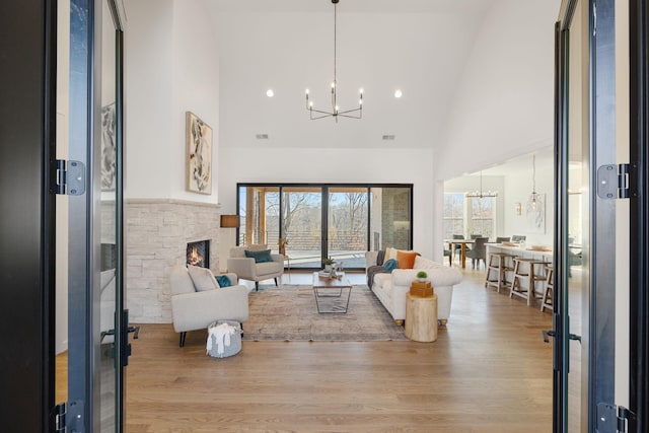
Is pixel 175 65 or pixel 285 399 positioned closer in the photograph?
pixel 285 399

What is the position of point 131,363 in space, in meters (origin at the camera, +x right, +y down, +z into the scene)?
(-1.78, 1.35, 3.17)

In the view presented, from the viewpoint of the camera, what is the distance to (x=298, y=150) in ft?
28.5

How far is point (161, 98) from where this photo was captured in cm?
437

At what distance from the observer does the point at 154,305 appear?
4383 mm

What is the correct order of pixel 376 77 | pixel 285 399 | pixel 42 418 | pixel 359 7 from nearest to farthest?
pixel 42 418
pixel 285 399
pixel 359 7
pixel 376 77

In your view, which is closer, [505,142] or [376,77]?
[505,142]

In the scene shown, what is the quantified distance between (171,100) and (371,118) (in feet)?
15.3

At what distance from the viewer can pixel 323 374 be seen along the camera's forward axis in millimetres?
2988

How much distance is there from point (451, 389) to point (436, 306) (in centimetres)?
123

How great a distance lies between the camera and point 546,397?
2.67 metres

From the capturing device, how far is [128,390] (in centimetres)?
270

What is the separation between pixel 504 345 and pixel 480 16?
5.33m

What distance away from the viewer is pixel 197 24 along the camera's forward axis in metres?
5.12

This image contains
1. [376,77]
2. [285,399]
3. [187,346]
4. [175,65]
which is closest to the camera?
[285,399]

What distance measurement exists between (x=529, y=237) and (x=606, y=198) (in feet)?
33.2

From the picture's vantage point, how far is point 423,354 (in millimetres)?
3447

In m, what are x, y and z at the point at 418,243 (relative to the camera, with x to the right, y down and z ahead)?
(2.35, 0.69, 8.64)

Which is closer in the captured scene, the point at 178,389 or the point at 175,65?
the point at 178,389

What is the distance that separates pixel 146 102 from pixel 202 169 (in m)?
1.21

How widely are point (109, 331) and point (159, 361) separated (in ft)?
8.26

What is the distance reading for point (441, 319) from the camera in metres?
4.36

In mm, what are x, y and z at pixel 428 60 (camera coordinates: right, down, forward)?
(2020, -3035, 6711)
